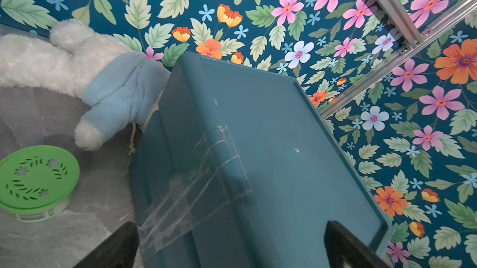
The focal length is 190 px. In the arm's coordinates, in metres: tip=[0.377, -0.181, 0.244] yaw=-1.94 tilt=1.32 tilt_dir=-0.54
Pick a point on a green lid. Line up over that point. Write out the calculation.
Green lid: pixel (34, 178)
Going straight down, the gripper lands at: (226, 236)
Error right in the image ~ -0.134 m
Error up in the image ~ 0.072 m
Image right, in the arm's axes = (cos(yaw), sin(yaw)) = (cos(-1.94), sin(-1.94)) = (-0.361, -0.933)
Image up, in the arm's axes = (-sin(yaw), cos(yaw)) = (0.933, -0.361)
Move = error right * image right + error up * image up = -0.134 * (-0.361, -0.933) + 0.072 * (0.933, -0.361) = (0.116, 0.099) m
New position = tip + move = (0.377, -0.181) + (0.116, 0.099) = (0.493, -0.082) m
Length of the move = sqrt(0.116**2 + 0.099**2) = 0.153 m
Already lined up (within 0.02 m)? 0.153 >= 0.02, so no
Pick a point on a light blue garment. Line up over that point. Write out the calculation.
Light blue garment: pixel (122, 92)
Going straight down, the gripper lands at: (226, 236)
Error right in the image ~ -0.104 m
Error up in the image ~ 0.200 m
Image right, in the arm's axes = (cos(yaw), sin(yaw)) = (cos(-1.94), sin(-1.94)) = (-0.361, -0.933)
Image up, in the arm's axes = (-sin(yaw), cos(yaw)) = (0.933, -0.361)
Move = error right * image right + error up * image up = -0.104 * (-0.361, -0.933) + 0.200 * (0.933, -0.361) = (0.224, 0.025) m
New position = tip + move = (0.377, -0.181) + (0.224, 0.025) = (0.601, -0.156) m
Length of the move = sqrt(0.224**2 + 0.025**2) = 0.225 m
Already lined up (within 0.02 m)? 0.225 >= 0.02, so no
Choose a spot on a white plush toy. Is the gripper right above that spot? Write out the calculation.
White plush toy: pixel (87, 67)
Going straight down, the gripper lands at: (226, 236)
Error right in the image ~ -0.157 m
Error up in the image ~ 0.215 m
Image right, in the arm's axes = (cos(yaw), sin(yaw)) = (cos(-1.94), sin(-1.94)) = (-0.361, -0.933)
Image up, in the arm's axes = (-sin(yaw), cos(yaw)) = (0.933, -0.361)
Move = error right * image right + error up * image up = -0.157 * (-0.361, -0.933) + 0.215 * (0.933, -0.361) = (0.257, 0.069) m
New position = tip + move = (0.377, -0.181) + (0.257, 0.069) = (0.634, -0.112) m
Length of the move = sqrt(0.257**2 + 0.069**2) = 0.266 m
Lined up (within 0.02 m)? 0.266 >= 0.02, so no
